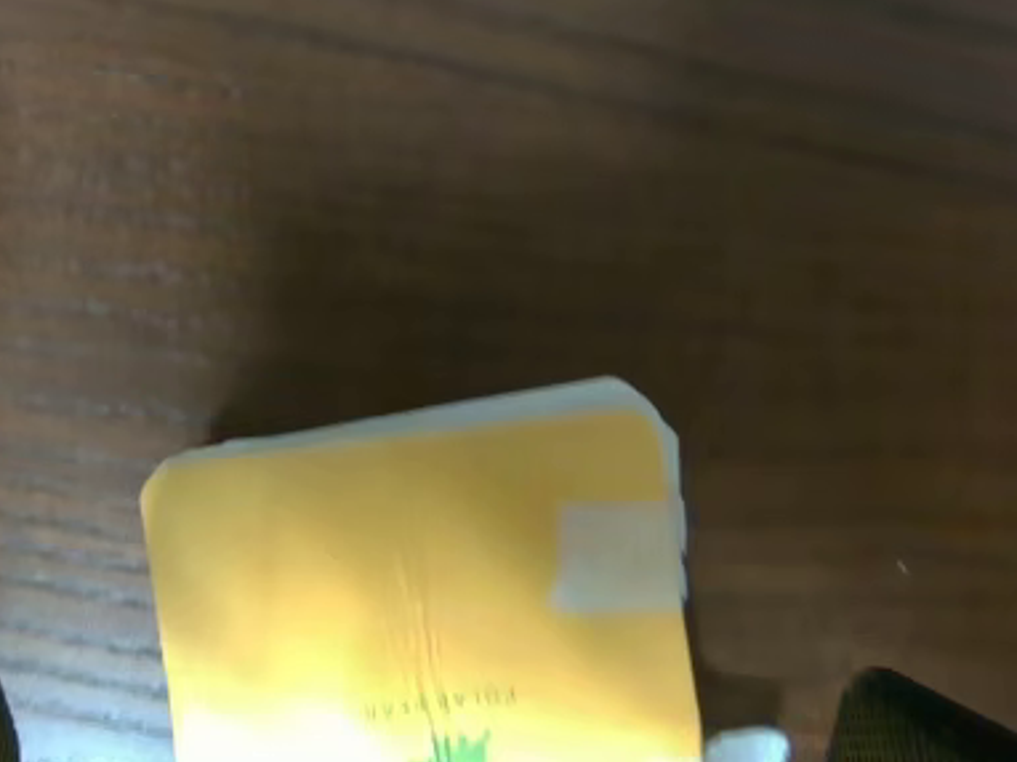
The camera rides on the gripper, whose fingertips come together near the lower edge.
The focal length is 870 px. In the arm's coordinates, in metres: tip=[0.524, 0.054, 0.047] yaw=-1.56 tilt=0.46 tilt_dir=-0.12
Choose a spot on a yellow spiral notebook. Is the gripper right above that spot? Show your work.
Yellow spiral notebook: at (419, 560)
Where the gripper would land: (401, 664)
Offset right in the picture ≈ 0.002 m
Offset up in the picture ≈ 0.016 m
Picture right, in the arm's axes = (cos(yaw), sin(yaw)) = (cos(-1.56), sin(-1.56)) = (0.011, -1.000)
Picture up, in the arm's axes = (-sin(yaw), cos(yaw)) = (1.000, 0.011)
Move = offset right · picture right + offset up · picture up = 0.002 · (0.011, -1.000) + 0.016 · (1.000, 0.011) = (0.016, -0.002) m
Goal = tip + move = (0.524, 0.054) + (0.016, -0.002) = (0.540, 0.052) m
Distance to move = √(0.016² + (-0.002)²) = 0.016 m
Lined up (within 0.02 m)? 0.016 < 0.02, so yes
